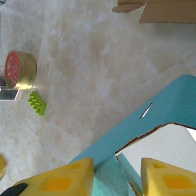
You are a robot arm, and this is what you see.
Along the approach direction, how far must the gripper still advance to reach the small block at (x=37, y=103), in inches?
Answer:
11.0 in
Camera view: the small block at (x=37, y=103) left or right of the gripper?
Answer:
Left
